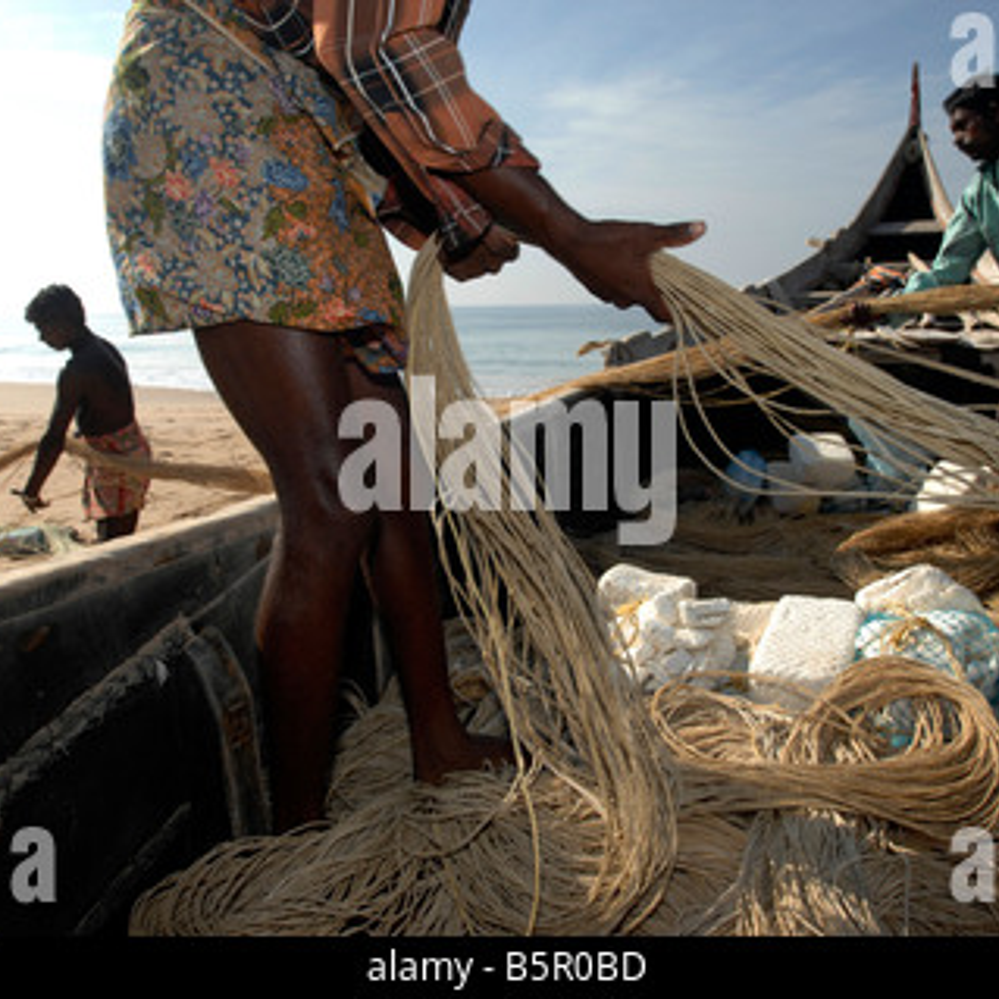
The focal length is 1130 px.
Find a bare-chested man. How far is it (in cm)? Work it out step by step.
Position in the image: (92, 414)
Opposite edges: (61, 286), (114, 537)
Apparent size = sqrt((114 - 61)^2 + (537 - 286)^2) = 257 px
Actual size ≈ 88.9 cm
Distance from the camera = focal length * actual size / apparent size = 1130 * 88.9 / 257 = 390.9 cm
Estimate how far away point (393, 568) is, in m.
1.787
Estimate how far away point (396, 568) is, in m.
1.788
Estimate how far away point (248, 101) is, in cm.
158.8
